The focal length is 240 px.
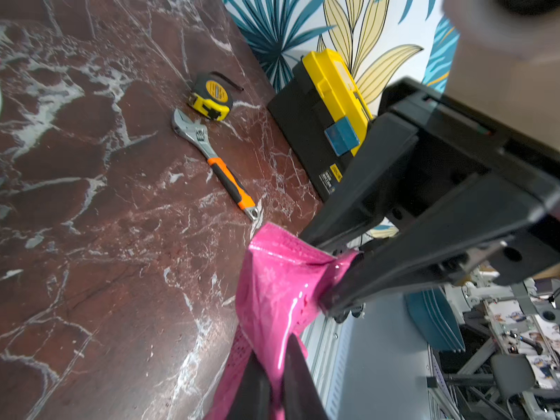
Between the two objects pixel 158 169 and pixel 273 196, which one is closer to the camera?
pixel 158 169

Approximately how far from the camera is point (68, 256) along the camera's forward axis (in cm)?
20.9

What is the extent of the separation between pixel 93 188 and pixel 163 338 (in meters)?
0.165

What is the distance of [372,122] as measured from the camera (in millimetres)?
126

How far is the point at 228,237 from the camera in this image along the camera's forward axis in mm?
355

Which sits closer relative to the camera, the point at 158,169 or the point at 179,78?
the point at 158,169

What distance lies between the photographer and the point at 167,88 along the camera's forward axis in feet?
1.214

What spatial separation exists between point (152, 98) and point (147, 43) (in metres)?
0.104

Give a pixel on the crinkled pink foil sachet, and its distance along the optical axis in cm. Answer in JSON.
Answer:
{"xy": [277, 290], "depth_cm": 8.1}

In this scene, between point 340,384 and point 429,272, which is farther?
point 340,384

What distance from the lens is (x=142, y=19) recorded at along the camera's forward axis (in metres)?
0.383

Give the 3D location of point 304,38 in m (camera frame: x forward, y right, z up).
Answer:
(0.643, 0.067, 0.438)

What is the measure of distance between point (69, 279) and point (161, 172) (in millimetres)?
150

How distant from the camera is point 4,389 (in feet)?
0.523

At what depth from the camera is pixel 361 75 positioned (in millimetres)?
630

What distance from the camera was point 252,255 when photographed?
3.31 inches

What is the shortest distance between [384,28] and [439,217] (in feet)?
2.155

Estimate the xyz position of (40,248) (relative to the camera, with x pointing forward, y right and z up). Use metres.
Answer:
(0.197, -0.206, -0.031)
